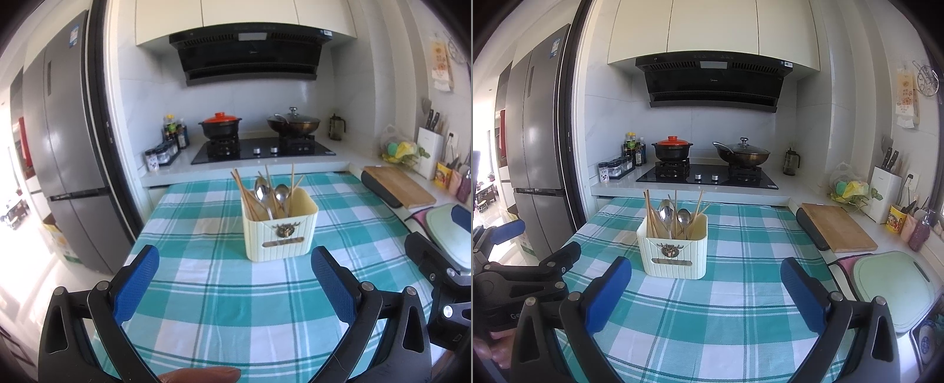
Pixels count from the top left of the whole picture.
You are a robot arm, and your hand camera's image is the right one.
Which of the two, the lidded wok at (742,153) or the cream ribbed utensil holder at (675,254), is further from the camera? lidded wok
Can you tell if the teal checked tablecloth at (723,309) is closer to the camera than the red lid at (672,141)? yes
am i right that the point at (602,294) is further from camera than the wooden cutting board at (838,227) no
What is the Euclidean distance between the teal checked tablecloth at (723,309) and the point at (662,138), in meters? 1.233
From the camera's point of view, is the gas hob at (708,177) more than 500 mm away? yes
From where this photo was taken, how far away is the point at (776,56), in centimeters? 67.6
